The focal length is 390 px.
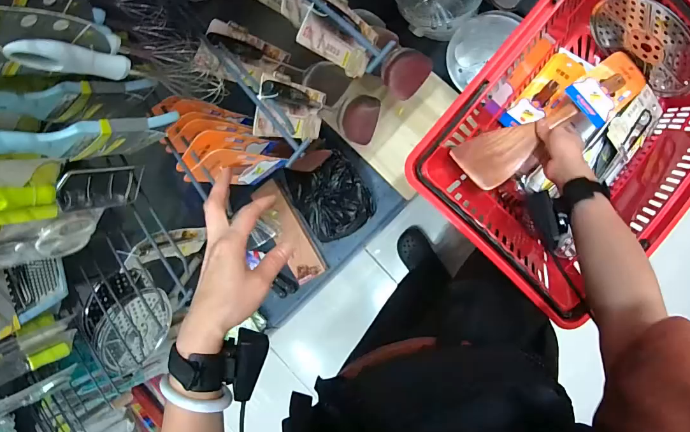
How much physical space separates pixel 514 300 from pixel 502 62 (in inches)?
11.68

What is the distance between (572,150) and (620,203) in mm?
238

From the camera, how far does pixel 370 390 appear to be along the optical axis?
0.978 feet

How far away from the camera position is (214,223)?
355mm

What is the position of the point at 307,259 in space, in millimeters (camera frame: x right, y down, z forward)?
(-111, 131, 1170)

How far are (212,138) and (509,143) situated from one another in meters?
0.413

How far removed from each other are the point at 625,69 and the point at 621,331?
18.63 inches

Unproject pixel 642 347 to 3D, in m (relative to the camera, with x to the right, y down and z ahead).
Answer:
(0.213, 0.097, 0.212)

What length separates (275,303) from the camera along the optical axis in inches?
48.77

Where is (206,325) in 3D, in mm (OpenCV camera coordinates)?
(-118, 93, 311)

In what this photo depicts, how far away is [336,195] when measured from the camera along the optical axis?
3.452ft

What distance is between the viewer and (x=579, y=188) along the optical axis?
0.397 meters

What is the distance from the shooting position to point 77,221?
439 millimetres

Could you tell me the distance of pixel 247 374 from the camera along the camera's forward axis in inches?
13.57

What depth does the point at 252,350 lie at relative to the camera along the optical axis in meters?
0.346

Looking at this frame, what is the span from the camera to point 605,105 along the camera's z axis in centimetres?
47.3
